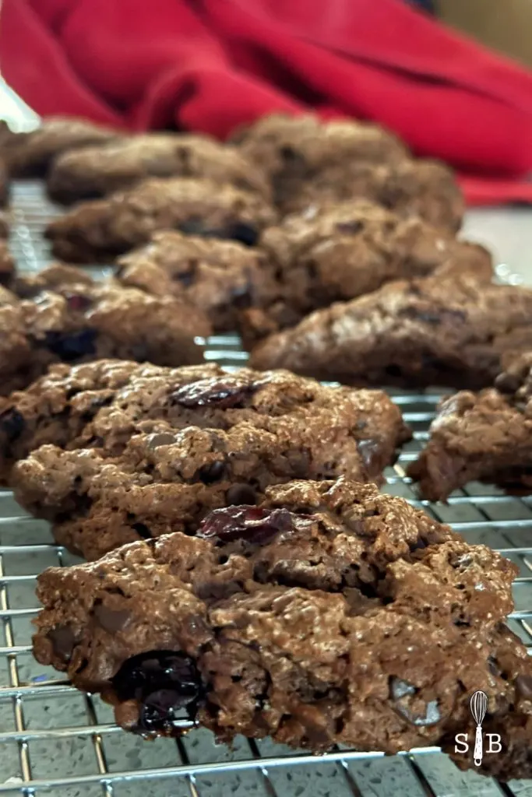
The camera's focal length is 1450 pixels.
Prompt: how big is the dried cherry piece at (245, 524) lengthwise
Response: 0.7 inches

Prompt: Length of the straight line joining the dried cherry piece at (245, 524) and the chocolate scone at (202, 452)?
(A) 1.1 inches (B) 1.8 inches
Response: (A)

